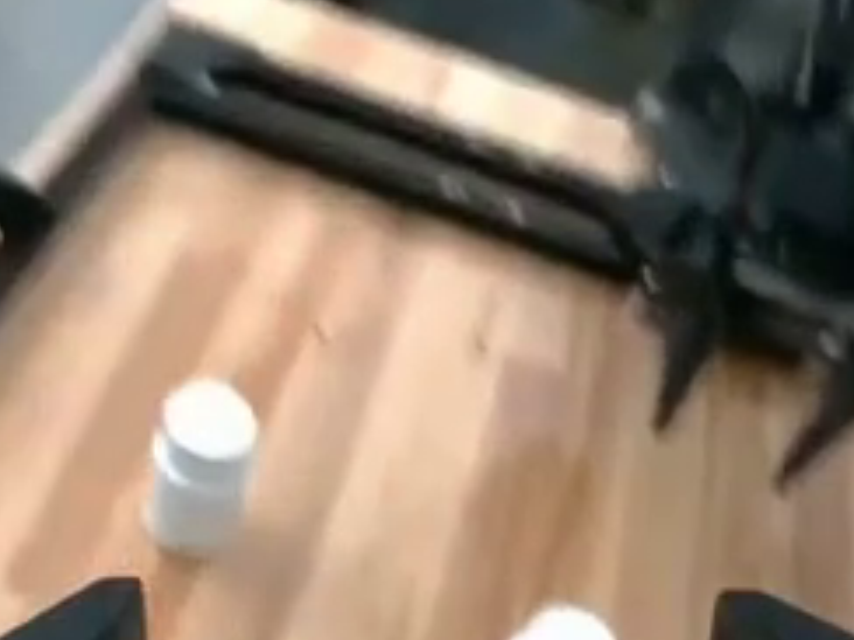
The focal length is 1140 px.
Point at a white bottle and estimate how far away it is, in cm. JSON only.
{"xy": [208, 424], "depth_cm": 44.8}
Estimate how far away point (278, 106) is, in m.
0.69
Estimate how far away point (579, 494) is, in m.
0.56
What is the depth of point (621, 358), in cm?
63.4
